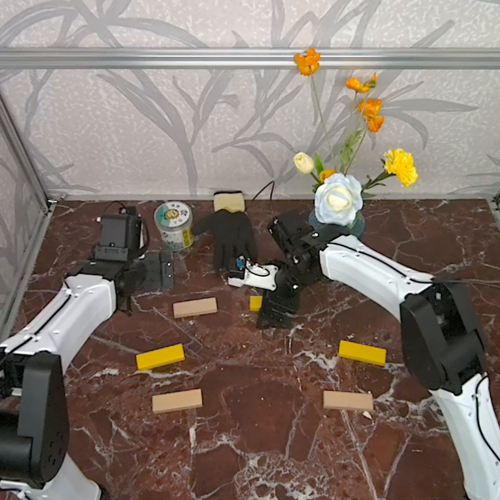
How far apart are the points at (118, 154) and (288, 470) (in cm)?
79.6
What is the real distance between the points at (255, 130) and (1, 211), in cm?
60.6
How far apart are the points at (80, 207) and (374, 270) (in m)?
0.834
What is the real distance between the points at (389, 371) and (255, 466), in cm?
31.5
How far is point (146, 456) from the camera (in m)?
0.841
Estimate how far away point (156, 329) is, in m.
0.999
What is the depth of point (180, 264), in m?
1.118
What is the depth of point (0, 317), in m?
1.071
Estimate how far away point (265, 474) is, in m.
0.822
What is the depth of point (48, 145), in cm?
114.3
